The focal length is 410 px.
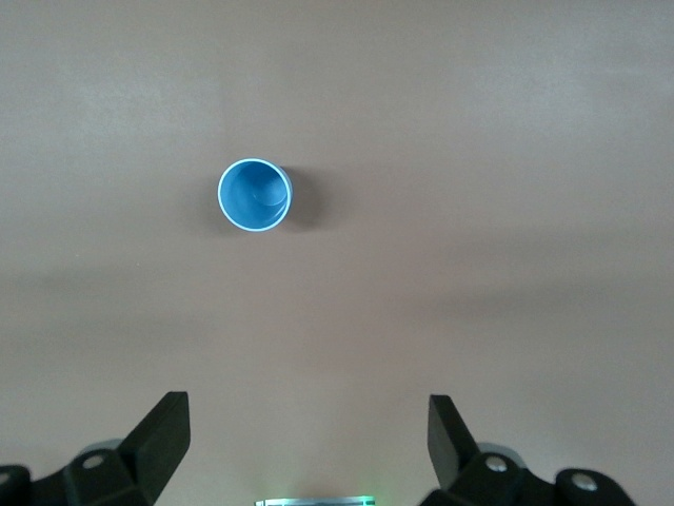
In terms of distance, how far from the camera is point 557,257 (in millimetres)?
564

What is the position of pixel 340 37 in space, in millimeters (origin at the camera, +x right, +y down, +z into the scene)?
(1, -265, 495)

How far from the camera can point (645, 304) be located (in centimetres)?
58.1

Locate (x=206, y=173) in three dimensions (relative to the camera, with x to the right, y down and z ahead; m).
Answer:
(-0.175, -0.107, 0.535)

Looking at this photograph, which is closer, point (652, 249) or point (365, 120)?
point (365, 120)

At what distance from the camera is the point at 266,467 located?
0.647 m

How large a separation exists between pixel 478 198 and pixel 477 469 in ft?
1.588

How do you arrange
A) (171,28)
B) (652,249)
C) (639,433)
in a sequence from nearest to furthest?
(171,28)
(652,249)
(639,433)

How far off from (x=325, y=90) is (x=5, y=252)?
1.611 ft

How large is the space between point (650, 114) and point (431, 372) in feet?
1.478

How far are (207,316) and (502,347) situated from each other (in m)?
0.431

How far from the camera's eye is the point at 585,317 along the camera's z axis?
0.585 m

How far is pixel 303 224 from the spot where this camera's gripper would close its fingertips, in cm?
40.3

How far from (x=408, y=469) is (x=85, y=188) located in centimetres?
63.2

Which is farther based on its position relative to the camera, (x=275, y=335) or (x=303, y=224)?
(x=275, y=335)

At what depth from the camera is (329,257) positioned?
0.563m

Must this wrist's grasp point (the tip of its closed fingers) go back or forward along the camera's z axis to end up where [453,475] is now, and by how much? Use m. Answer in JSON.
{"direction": "back", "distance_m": 0.048}

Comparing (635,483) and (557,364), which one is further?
(635,483)

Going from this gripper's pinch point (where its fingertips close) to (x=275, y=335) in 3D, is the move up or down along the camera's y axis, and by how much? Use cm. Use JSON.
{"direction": "down", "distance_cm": 5.8}

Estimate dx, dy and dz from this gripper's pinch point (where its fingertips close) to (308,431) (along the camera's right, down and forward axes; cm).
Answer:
(-3.8, 21.5, 46.7)

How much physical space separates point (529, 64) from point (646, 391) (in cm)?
51.4

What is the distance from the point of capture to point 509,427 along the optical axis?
630 millimetres

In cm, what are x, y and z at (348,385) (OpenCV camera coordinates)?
(1.3, 19.6, 61.0)

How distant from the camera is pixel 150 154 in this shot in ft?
1.732

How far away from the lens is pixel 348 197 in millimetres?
543

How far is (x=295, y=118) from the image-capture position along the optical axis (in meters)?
0.518

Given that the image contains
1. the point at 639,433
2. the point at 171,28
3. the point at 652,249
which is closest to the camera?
the point at 171,28
